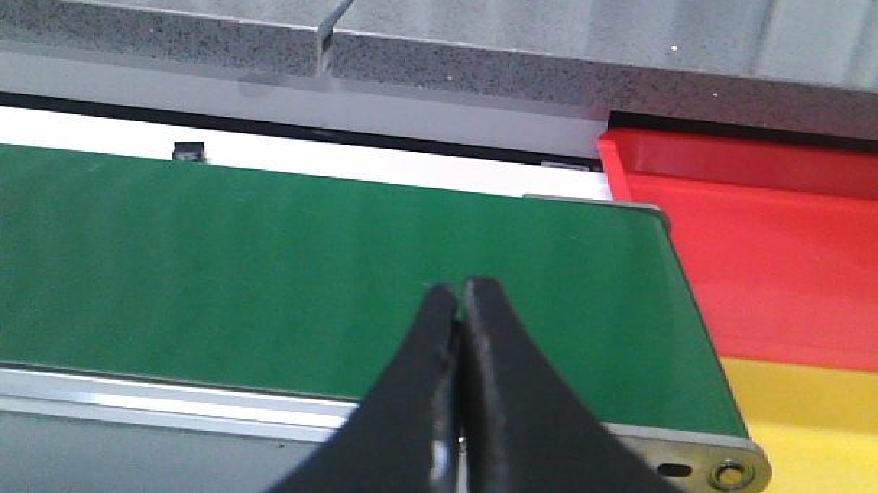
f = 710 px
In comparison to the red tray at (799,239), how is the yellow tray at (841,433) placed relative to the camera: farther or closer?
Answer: Closer
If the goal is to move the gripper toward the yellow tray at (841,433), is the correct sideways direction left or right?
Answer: Right
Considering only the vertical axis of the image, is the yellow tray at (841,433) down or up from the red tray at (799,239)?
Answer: Down
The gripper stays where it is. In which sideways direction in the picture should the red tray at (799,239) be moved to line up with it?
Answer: Left
